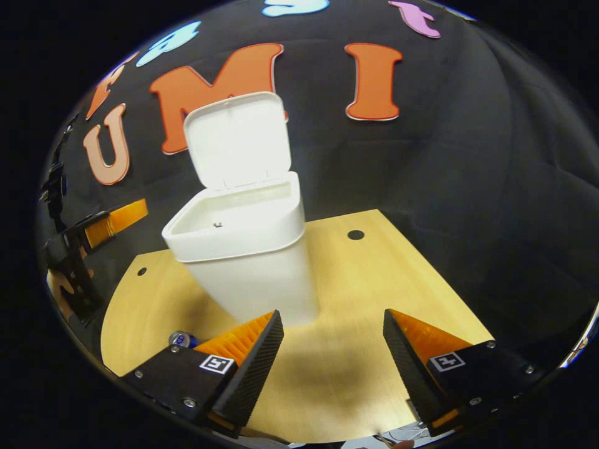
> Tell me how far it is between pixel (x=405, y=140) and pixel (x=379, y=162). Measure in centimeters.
Roughly 12.2cm.
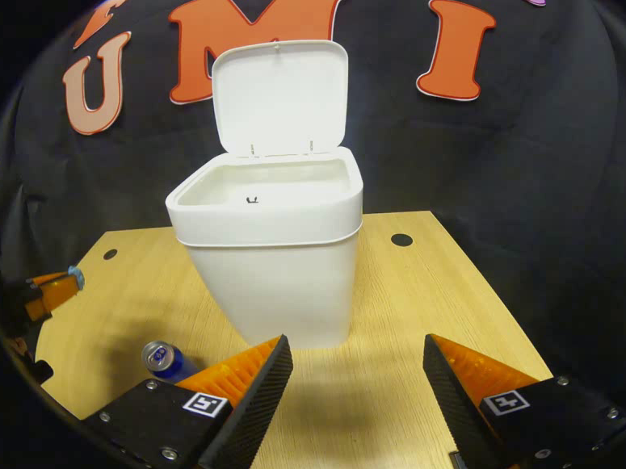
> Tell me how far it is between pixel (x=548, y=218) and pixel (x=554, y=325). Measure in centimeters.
Roughly 42.0cm.
